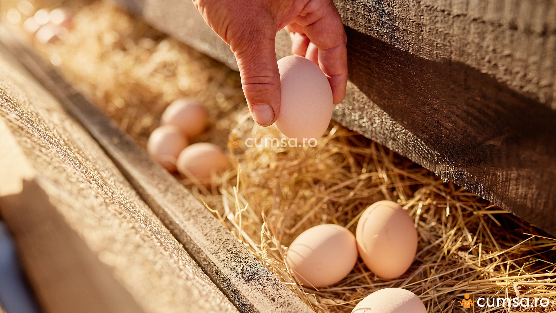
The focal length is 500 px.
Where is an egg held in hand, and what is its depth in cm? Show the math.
Pixel: (303, 99)
Opposite edges: (298, 56), (308, 139)
Apparent size = √((308 - 298)² + (139 - 56)²) = 84 px
Actual size ≈ 5.6 cm
Distance from the camera = focal length × actual size / apparent size = 500 × 5.6 / 84 = 33.3 cm
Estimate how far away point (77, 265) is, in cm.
25.6
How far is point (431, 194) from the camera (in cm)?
40.1
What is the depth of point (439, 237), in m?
0.380
